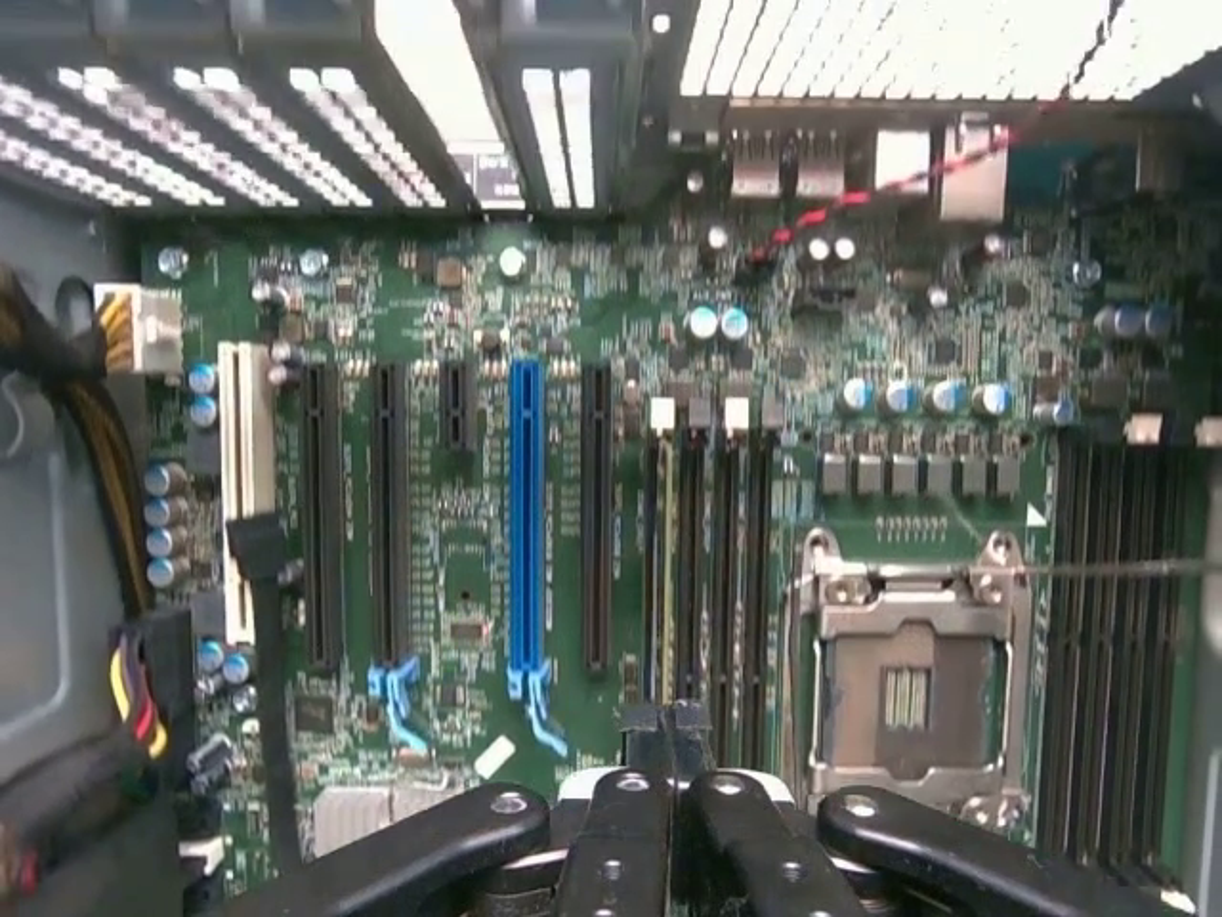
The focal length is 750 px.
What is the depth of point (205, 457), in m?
0.22
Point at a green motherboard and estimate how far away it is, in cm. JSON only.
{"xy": [625, 411], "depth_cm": 22.6}
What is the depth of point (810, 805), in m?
0.23
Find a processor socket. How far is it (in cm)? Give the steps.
Location: (923, 644)
Opposite edges: (815, 678), (1029, 680)
Apparent size = sqrt((1029 - 815)**2 + (680 - 678)**2) = 214 px
Real size ~ 6.7 cm
Distance = focal length * real size / apparent size = 750 * 6.7 / 214 = 23.5 cm
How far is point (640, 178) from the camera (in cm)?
21.5
